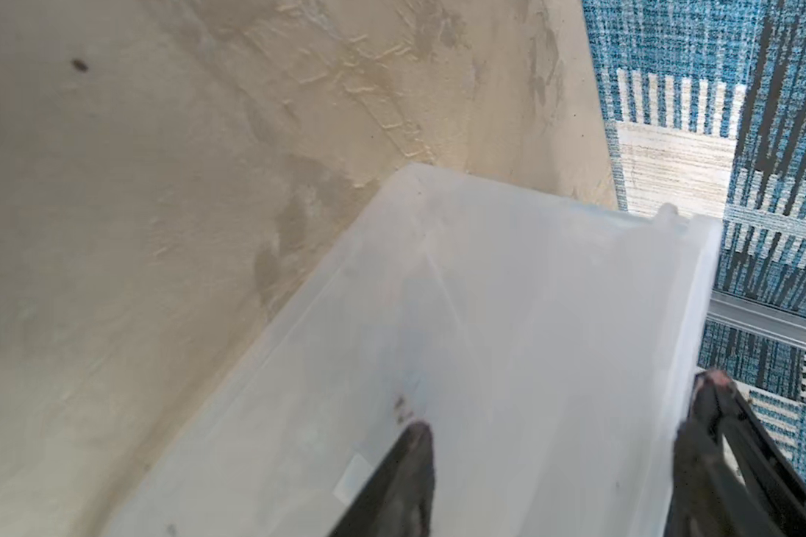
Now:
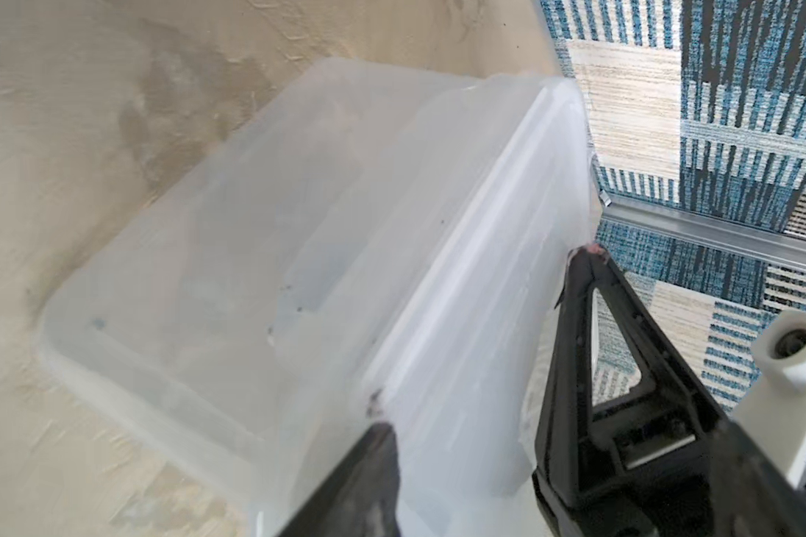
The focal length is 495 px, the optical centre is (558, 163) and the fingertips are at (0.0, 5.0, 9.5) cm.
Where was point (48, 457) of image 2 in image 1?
out of view
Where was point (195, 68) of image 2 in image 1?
[326, 198]
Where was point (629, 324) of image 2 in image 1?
[758, 465]
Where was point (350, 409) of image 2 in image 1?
out of view
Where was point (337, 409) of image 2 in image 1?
out of view
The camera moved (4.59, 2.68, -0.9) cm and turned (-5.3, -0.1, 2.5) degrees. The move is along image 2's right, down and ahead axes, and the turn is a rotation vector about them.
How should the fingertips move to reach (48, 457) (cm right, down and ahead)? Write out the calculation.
Match in image 1: out of view, so can't triangulate
Estimated depth ≈ 13.6 cm
Right of the camera ≈ -14.1 cm
Down from the camera ≈ 7.6 cm
From the fingertips = (right, down, depth) - fingertips = (-14.1, 7.6, 13.6) - (0.0, 5.0, 9.5) = (-14.1, 2.6, 4.1) cm
Between the fingers? no
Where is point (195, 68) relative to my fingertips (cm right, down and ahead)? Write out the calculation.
Match in image 1: (326, 198)
Lens distortion: small
With the camera's turn undone = (326, 198) rotated by (5.3, 0.1, -2.5) degrees = (329, 162)
Disparity in x = 329 - 195 = 134 px
Pixels from centre = 329 - 558 = -229 px
Depth = (focal length * move right - pixels from centre * move ahead) / disparity = (495 * 4.59 - (-229) * (-0.9)) / 134 = (2272.05 - 206.1) / 134 = 2065.95 / 134 = 15.4 cm
Right of the camera ≈ -11.3 cm
Down from the camera ≈ -2.8 cm
From the fingertips = (right, down, depth) - fingertips = (-11.3, -2.8, 15.4) - (0.0, 5.0, 9.5) = (-11.3, -7.8, 5.9) cm
Between the fingers? no
